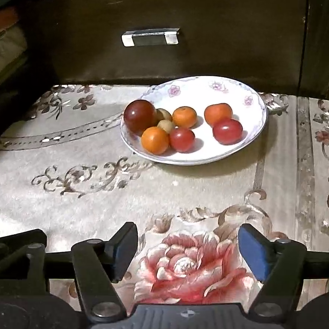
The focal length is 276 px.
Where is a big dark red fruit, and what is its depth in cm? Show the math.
Location: (141, 115)
Endpoints: (126, 125), (154, 106)
Size in the image = sqrt((154 - 126)^2 + (125 - 106)^2) = 34 px
Physical size ≈ 4.0 cm
Depth = focal length * physical size / size in the image = 276 * 4.0 / 34 = 32.5 cm
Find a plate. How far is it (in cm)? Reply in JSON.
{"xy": [257, 118], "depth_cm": 31.6}
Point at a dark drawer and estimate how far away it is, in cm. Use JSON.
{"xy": [173, 12], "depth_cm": 35.1}
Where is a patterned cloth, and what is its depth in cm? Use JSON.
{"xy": [99, 175], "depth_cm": 31.7}
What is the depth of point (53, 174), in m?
0.325
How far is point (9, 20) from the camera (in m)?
0.383
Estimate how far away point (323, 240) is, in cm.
21.9
